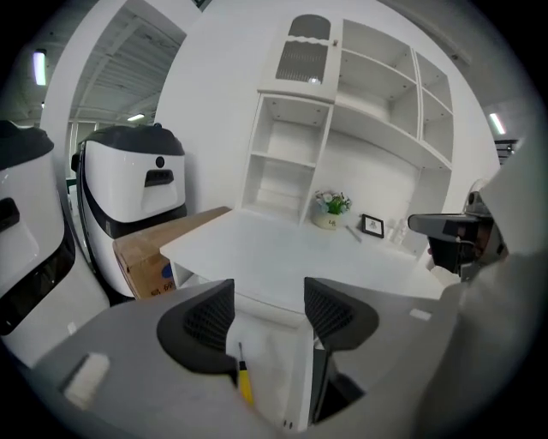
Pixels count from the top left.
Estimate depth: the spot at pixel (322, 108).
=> Approx. 384 millimeters
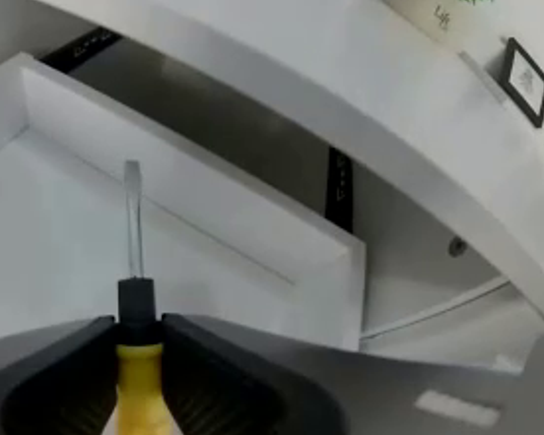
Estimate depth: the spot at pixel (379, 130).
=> Approx. 105 millimeters
